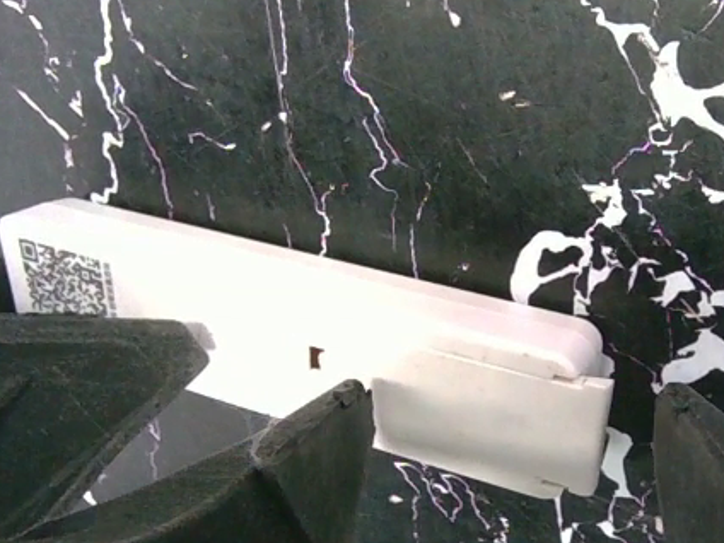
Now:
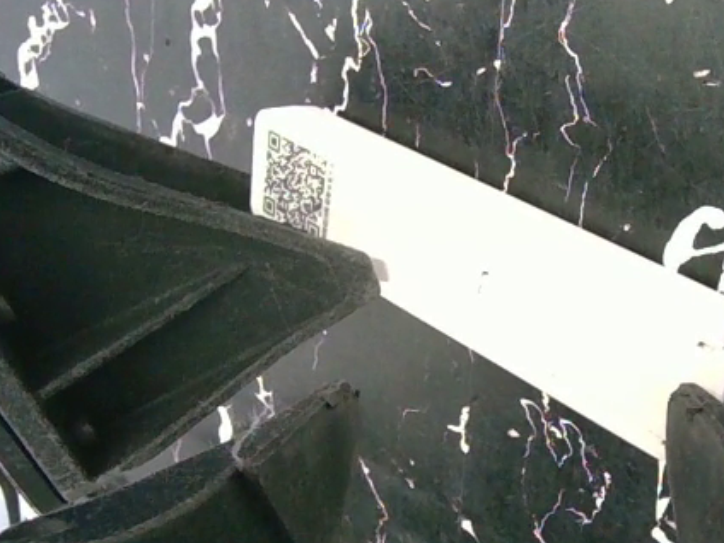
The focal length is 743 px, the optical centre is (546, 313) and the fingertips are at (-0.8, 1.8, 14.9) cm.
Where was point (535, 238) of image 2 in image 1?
[366, 298]
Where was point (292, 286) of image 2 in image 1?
[96, 383]
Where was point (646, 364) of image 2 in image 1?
[516, 405]
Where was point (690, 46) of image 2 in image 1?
[490, 69]
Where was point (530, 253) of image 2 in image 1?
[363, 314]
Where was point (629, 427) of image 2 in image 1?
[505, 474]
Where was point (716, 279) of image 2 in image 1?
[569, 303]
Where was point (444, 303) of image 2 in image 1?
[273, 382]
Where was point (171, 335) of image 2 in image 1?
out of view
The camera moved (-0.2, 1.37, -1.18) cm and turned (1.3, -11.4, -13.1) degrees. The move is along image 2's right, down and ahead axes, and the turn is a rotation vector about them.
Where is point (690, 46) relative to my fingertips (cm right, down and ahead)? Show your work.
Same point in image 1: (490, 69)
Lens distortion: small
With the camera's turn undone = (490, 69) rotated by (-1.3, 11.4, 13.1) degrees = (692, 95)
Parallax in y = 95 - 46 = 49 px
Pixels from centre = 95 - 313 = -218 px
Depth = (focal length * move down - pixels from centre * move ahead) / parallax = (743 * 1.37 - (-218) * (-1.18)) / 49 = (1017.91 - 257.24) / 49 = 760.67 / 49 = 15.5 cm
Right of the camera = (x - centre x) * depth / focal length = (690 - 546) * 15.5 / 743 = 3.0 cm
Down from the camera = (y - centre y) * depth / focal length = (46 - 313) * 15.5 / 743 = -5.6 cm
From the fingertips = (right, down, depth) - fingertips = (3.0, -5.6, 15.5) - (-0.8, 1.8, 14.9) = (3.8, -7.4, 0.6) cm
Between the fingers? no
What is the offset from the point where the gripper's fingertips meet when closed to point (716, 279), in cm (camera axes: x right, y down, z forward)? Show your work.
Same point in image 1: (569, 303)
Lens distortion: small
With the camera's turn undone = (569, 303) rotated by (-1.3, 11.4, 13.1) degrees = (718, 343)
Parallax in y = 343 - 279 = 64 px
Pixels from centre = 343 - 313 = 30 px
Depth = (focal length * move down - pixels from centre * move ahead) / parallax = (743 * 1.37 - 30 * (-1.18)) / 64 = (1017.91 - (-35.4)) / 64 = 1053.31 / 64 = 16.5 cm
Right of the camera = (x - centre x) * depth / focal length = (716 - 546) * 16.5 / 743 = 3.8 cm
Down from the camera = (y - centre y) * depth / focal length = (279 - 313) * 16.5 / 743 = -0.8 cm
From the fingertips = (right, down, depth) - fingertips = (3.8, -0.8, 16.5) - (-0.8, 1.8, 14.9) = (4.6, -2.6, 1.6) cm
Between the fingers? no
